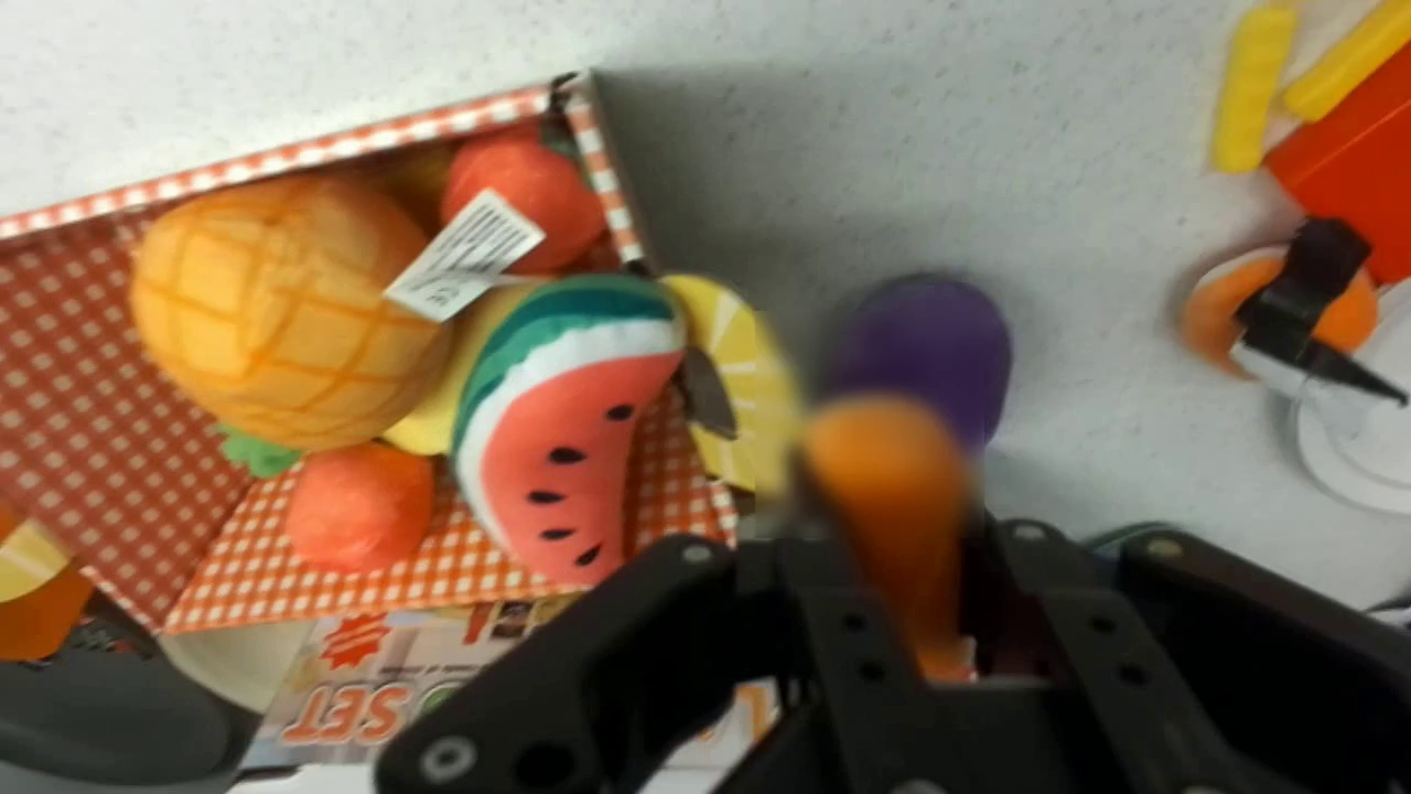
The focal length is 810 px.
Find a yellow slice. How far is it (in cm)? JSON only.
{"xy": [750, 376], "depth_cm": 21.7}
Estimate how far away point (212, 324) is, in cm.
20.6
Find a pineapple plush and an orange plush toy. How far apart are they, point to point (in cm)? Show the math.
Pineapple plush: pixel (281, 314), depth ≈ 20.7 cm
Orange plush toy: pixel (887, 475), depth ≈ 14.4 cm
Gap in the image plane ≈ 14.5 cm
Depth gap = 20.7 − 14.4 = 6.3 cm
Total distance = √(gap in the image plane² + depth gap²) = √(14.5² + 6.3²) = 15.8 cm
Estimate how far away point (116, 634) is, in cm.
50.1
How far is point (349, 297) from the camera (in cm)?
21.5
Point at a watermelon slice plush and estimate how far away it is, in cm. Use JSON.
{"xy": [568, 452], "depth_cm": 22.3}
